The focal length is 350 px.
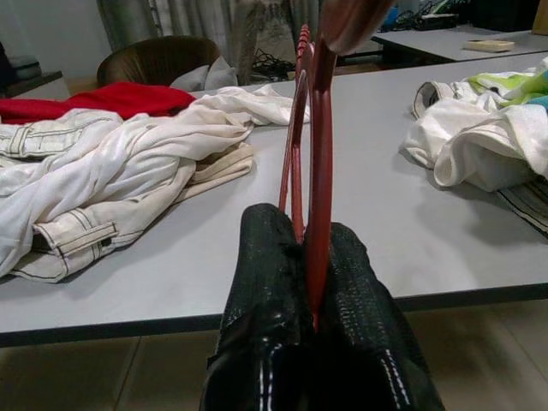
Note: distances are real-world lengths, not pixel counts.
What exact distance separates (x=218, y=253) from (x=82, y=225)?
0.113 metres

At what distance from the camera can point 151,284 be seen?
267 mm

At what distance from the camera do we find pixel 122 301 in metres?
0.254

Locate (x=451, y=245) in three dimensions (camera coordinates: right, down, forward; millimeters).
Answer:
(140, 32, 273)

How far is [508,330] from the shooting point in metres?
0.975

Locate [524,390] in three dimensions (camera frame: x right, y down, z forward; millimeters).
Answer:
(603, 449, 836)

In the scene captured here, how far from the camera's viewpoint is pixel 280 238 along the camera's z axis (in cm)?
7.3

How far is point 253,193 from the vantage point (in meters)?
0.375

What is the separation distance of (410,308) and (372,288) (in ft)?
0.653

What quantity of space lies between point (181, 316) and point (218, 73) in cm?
140.3

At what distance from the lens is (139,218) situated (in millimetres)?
315

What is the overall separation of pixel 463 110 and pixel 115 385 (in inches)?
40.99

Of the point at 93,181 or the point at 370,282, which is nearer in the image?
the point at 370,282

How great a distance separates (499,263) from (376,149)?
22.4 cm

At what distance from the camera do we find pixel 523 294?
0.765 ft

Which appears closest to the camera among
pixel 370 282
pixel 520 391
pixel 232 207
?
pixel 370 282

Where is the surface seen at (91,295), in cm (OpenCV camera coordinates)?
(-14.0, 7.0, 26.2)

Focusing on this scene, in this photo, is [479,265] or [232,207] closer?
[479,265]

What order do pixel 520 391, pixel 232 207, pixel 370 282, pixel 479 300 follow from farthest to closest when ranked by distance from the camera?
1. pixel 520 391
2. pixel 232 207
3. pixel 479 300
4. pixel 370 282

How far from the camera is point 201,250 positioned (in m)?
0.298

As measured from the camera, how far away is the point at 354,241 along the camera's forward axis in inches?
3.04

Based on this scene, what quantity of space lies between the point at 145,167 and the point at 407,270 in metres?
0.241
